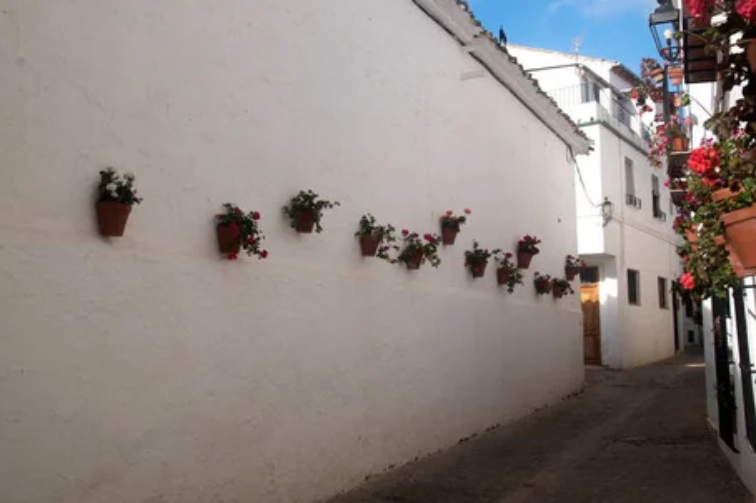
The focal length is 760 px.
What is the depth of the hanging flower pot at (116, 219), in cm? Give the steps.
Edge pixels: (95, 206), (132, 206)
True span ≈ 21.7 cm
Apparent span = 132 - 95 = 37 px
Depth = focal length * true span / apparent span = 760 * 21.7 / 37 = 445.7 cm
